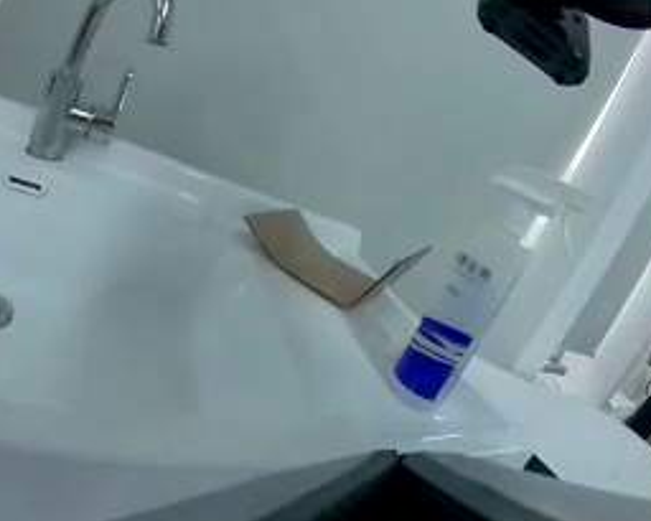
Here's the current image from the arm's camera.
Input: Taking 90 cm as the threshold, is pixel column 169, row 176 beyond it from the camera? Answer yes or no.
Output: No
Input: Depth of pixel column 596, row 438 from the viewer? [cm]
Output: 97.3 cm
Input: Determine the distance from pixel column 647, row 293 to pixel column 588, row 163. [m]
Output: 1.139 m
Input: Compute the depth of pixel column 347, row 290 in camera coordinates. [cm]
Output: 52.6 cm
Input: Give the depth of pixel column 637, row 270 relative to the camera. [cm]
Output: 165.5 cm
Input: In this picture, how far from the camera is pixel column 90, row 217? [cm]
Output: 44.4 cm
